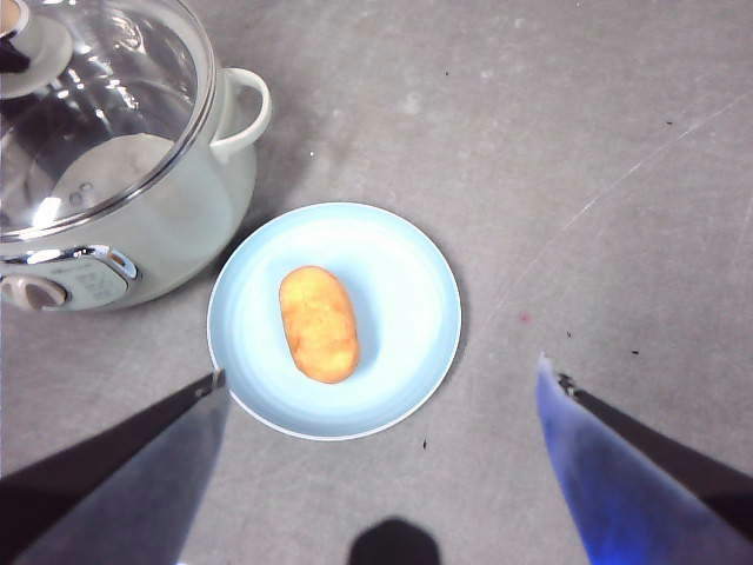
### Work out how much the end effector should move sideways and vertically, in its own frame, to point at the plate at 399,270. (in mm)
The alignment correction needed for the plate at 399,270 in the end effector's frame is 12 mm right and 83 mm down.

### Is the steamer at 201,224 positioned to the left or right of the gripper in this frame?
I'm going with left.

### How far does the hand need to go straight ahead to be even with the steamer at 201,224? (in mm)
About 269 mm, forward only.

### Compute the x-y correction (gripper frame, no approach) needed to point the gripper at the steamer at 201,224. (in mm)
The gripper should go 136 mm left and 31 mm down.

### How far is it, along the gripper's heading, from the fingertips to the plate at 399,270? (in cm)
Roughly 31.1 cm.

